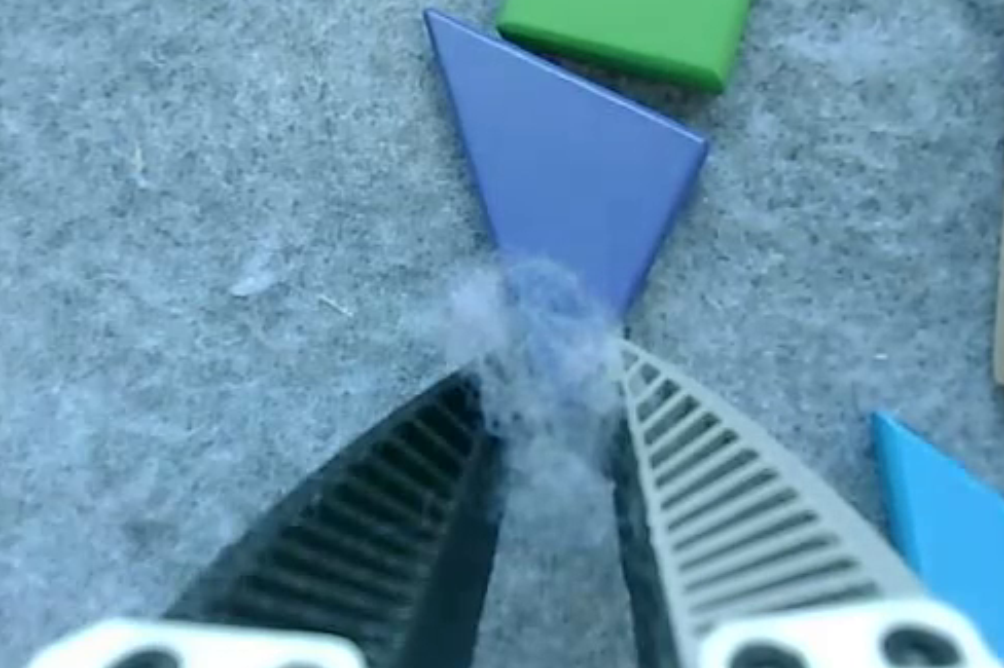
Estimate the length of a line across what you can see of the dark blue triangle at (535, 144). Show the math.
True size ≈ 2.6 cm
Opposite edges: (490, 236), (571, 74)
Apparent size = √((571 − 490)² + (236 − 74)²) = 181 px
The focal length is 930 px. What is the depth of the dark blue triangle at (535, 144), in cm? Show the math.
Depth = focal length × true size ÷ apparent size = 930 × 2.6 ÷ 181 = 13.4 cm
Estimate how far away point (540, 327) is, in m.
0.121
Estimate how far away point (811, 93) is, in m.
0.138
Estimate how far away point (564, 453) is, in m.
0.116
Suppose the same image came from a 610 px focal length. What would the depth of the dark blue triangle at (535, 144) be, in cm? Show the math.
Depth = focal length × true size ÷ apparent size = 610 × 2.6 ÷ 181 = 8.8 cm
